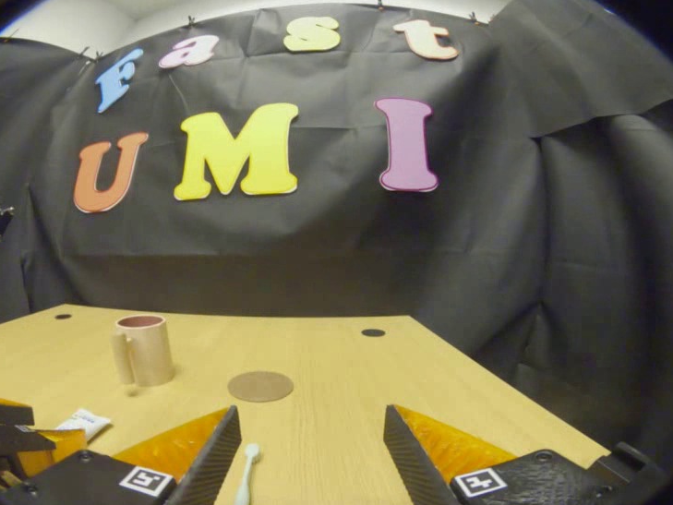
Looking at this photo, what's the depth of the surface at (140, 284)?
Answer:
About 28.4 inches.
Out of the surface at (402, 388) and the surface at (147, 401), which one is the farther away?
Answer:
The surface at (402, 388).
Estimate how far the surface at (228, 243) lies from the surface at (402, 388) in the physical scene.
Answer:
About 22.7 inches.
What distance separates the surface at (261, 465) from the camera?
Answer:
About 7.5 inches.
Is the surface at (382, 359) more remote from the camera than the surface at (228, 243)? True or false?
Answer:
False.
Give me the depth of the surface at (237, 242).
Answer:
About 28.8 inches.
